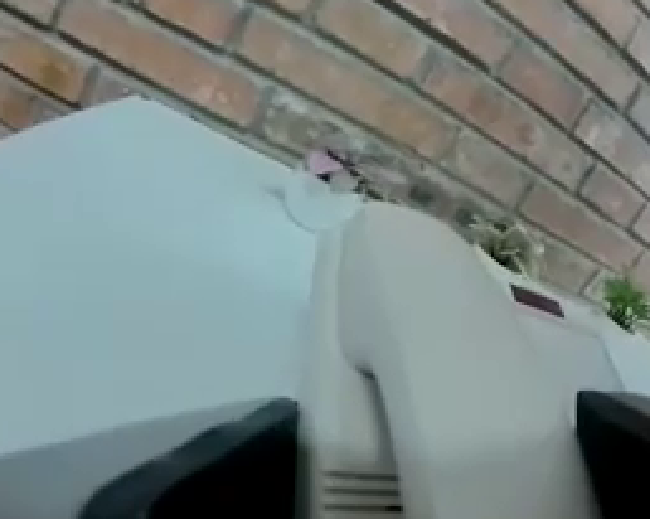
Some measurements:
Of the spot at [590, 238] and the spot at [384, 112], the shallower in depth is the spot at [384, 112].
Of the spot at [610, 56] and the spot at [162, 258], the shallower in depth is the spot at [162, 258].
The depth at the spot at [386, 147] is 37.0cm.
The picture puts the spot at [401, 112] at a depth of 35.2cm.
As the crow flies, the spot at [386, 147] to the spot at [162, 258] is 25.1cm.
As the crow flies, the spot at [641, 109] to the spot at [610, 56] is 8.3cm.
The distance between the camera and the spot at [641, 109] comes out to 32.4cm.
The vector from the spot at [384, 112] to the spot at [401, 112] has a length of 1.8cm.
